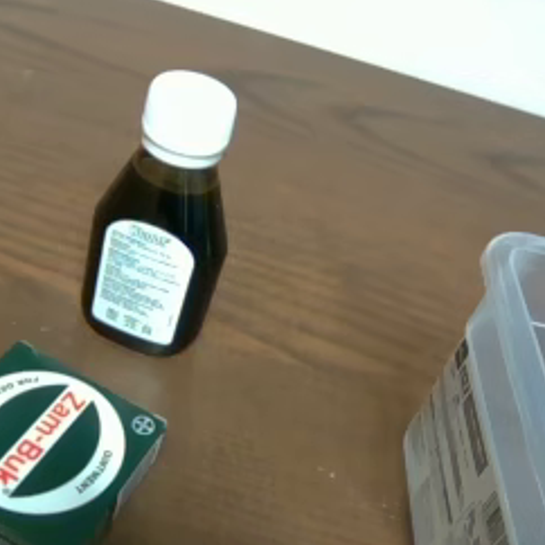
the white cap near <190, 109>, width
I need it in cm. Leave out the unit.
2.8
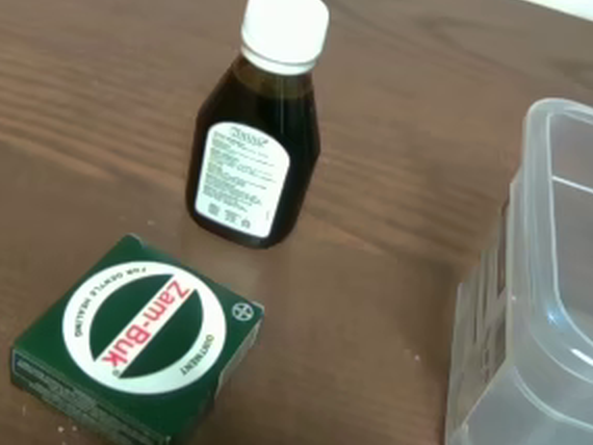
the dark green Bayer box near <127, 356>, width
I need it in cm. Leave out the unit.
6.4
